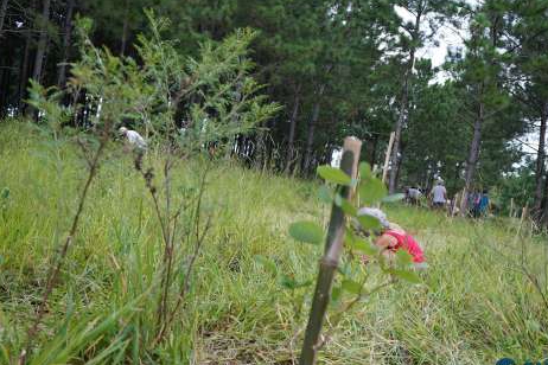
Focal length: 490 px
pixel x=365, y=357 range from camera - 276cm
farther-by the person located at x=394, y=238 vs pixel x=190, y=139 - 246cm
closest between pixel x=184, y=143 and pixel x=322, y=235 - Pixel x=322, y=235
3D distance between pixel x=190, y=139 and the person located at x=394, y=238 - 300cm
